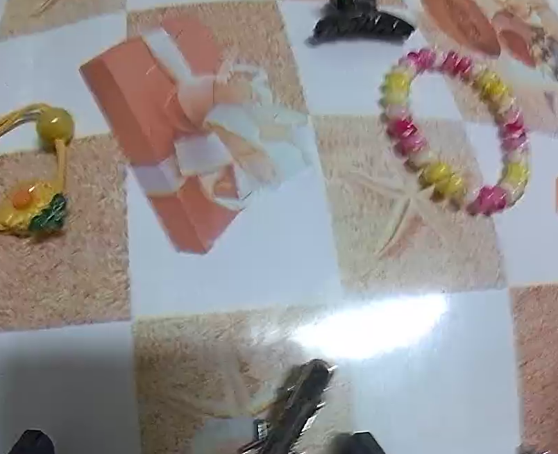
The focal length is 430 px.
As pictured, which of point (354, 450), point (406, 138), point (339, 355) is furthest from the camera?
point (406, 138)

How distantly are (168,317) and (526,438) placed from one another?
0.131 meters

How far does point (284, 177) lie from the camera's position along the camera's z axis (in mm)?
141

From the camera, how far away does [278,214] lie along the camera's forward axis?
0.446 ft

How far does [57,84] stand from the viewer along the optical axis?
5.75 inches

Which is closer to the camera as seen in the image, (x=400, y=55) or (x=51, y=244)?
(x=51, y=244)

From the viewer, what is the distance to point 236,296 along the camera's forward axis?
4.92 inches

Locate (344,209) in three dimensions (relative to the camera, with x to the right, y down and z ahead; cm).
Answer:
(2.1, -0.6, 14.0)

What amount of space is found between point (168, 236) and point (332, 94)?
0.081m

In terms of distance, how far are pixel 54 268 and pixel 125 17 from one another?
114 millimetres

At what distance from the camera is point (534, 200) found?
15.4 centimetres

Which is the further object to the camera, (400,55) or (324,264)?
(400,55)

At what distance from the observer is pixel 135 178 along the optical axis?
135 millimetres

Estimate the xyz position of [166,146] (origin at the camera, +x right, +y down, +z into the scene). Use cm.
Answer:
(-3.7, -2.8, 14.0)

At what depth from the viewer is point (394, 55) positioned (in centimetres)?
16.9

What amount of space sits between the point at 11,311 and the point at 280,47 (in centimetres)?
13.9

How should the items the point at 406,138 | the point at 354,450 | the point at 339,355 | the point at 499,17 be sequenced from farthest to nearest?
1. the point at 499,17
2. the point at 406,138
3. the point at 339,355
4. the point at 354,450

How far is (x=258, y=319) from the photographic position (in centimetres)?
12.4

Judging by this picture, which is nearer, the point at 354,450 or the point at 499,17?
the point at 354,450

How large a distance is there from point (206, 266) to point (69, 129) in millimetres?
69

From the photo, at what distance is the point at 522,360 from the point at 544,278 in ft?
0.111

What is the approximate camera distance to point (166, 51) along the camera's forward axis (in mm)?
156

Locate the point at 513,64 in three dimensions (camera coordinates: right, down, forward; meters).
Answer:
(0.119, -0.086, 0.182)
